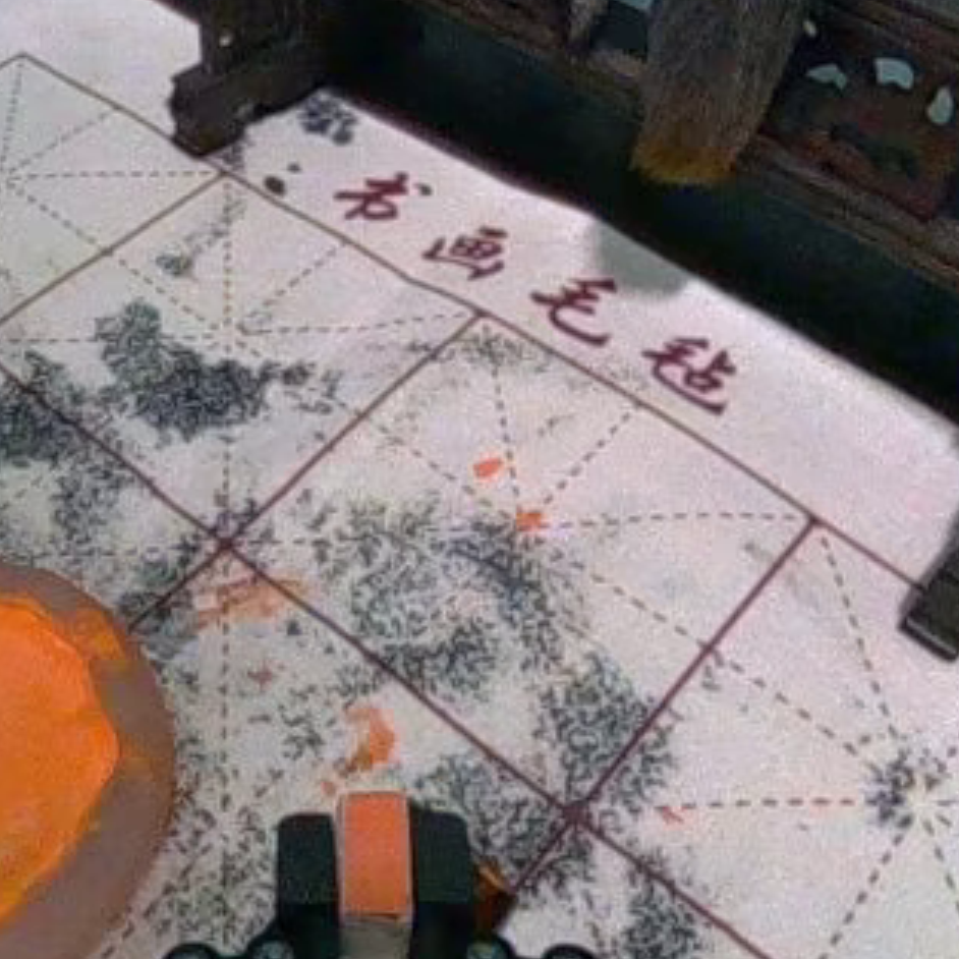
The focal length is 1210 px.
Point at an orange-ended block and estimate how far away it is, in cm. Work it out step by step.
Pixel: (377, 890)
Edges: (375, 792), (375, 917)
Apparent size = 917 − 792 = 125 px
Real size ≈ 1.5 cm
Depth = focal length × real size / apparent size = 1210 × 1.5 / 125 = 14.5 cm
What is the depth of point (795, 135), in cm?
27.5
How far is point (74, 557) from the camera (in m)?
0.284
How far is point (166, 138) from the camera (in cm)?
38.2
